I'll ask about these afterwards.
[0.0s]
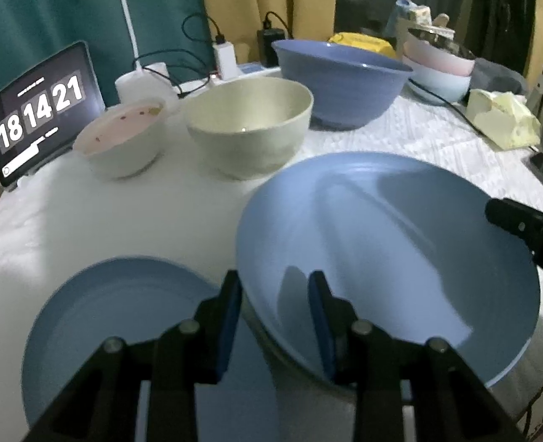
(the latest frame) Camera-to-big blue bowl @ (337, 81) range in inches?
8.2

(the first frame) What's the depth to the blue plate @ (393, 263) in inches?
6.9

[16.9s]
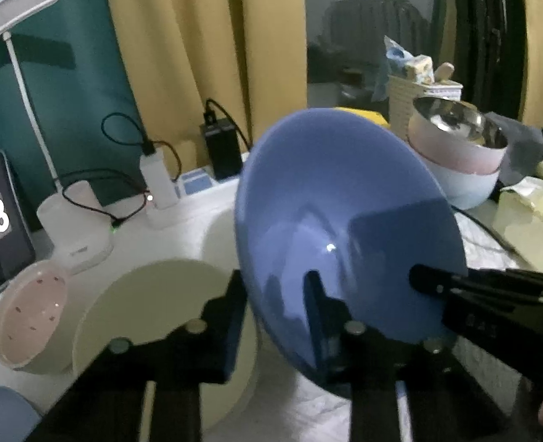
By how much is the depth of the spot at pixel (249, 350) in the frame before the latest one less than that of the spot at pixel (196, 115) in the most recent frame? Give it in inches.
6.7

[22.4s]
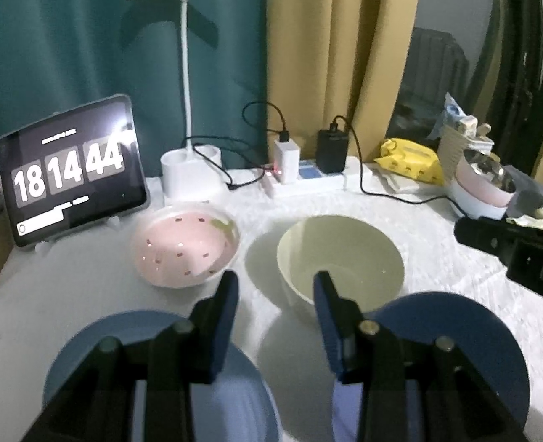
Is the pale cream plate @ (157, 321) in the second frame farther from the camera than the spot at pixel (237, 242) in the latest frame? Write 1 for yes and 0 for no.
0

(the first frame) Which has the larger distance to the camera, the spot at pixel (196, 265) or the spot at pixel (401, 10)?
spot at pixel (401, 10)

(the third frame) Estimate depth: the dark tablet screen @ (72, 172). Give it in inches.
11.4

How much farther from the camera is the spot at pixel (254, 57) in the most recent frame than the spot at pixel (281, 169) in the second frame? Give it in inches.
8.5

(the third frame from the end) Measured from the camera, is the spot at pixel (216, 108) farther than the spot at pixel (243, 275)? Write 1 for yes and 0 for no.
1

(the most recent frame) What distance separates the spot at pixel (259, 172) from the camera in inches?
17.5

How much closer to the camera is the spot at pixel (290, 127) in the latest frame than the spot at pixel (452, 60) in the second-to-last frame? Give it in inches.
11.7

